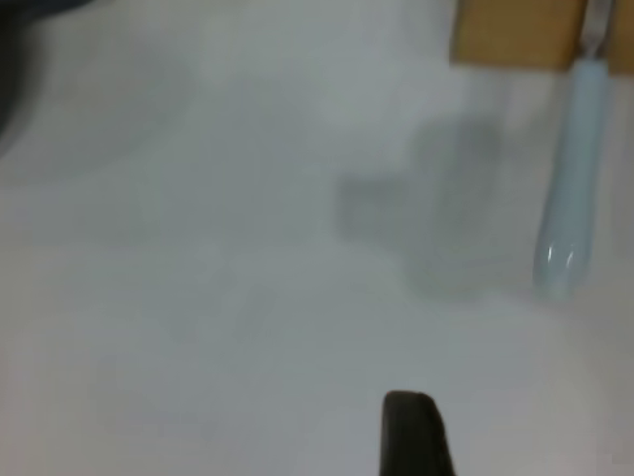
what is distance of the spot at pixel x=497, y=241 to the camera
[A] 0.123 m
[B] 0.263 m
B
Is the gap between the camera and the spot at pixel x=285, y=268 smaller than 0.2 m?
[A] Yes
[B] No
B
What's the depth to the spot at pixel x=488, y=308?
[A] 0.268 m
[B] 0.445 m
A
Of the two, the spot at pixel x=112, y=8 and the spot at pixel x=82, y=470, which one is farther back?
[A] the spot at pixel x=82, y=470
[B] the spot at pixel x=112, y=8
A
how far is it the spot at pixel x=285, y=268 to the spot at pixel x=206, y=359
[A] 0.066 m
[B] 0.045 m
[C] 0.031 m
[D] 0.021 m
B
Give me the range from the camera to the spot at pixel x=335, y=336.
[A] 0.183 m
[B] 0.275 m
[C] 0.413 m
B
